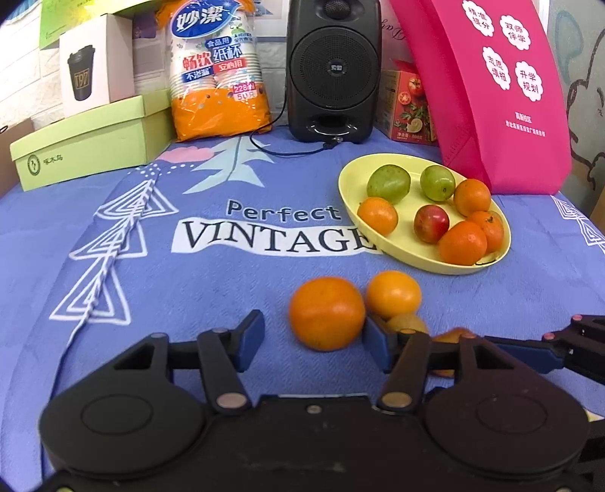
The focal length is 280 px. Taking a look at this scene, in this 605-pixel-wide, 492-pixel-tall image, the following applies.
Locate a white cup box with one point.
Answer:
(94, 64)

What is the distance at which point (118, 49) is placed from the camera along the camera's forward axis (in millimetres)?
268

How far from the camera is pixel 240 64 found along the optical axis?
330mm

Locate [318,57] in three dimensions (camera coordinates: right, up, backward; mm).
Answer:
(8, 247, -303)

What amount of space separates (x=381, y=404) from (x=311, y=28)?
1.270 ft

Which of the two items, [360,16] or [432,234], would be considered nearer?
[432,234]

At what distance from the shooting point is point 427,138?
397 mm

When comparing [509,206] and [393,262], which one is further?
[509,206]

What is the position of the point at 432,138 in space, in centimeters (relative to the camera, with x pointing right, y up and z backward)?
(19.0, 17.7, -39.7)

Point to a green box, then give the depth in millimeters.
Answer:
[90,147], 276 millimeters

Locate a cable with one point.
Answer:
[293,154]

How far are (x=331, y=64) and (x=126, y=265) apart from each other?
327 mm

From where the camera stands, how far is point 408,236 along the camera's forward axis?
23.6 cm

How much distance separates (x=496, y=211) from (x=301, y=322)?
251 millimetres

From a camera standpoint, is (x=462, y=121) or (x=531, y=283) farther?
(x=462, y=121)

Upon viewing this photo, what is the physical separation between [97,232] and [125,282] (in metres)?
0.084

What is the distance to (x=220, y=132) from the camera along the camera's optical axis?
0.366 m

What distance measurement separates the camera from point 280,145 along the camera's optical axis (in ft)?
1.175

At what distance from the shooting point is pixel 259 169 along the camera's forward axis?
304mm

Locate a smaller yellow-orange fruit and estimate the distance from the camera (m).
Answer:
(393, 294), 0.162 m

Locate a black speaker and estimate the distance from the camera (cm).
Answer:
(333, 68), 31.3 cm

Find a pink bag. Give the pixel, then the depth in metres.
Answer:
(492,91), 0.279 metres

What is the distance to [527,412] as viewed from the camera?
0.044 metres
